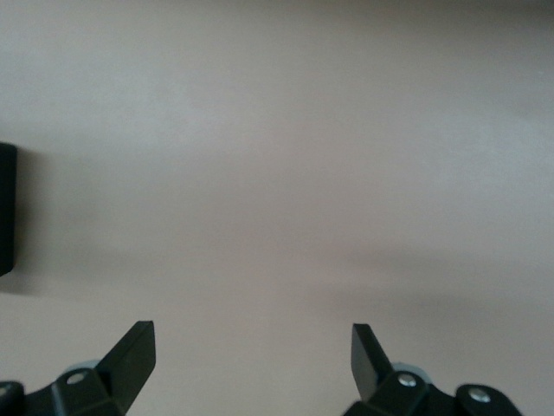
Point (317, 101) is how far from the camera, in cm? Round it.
53 centimetres
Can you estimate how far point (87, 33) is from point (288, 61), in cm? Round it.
32 centimetres
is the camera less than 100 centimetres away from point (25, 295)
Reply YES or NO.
YES
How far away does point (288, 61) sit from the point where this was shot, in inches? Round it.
21 inches
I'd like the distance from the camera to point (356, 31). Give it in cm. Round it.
52 centimetres
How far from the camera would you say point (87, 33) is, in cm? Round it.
53 centimetres
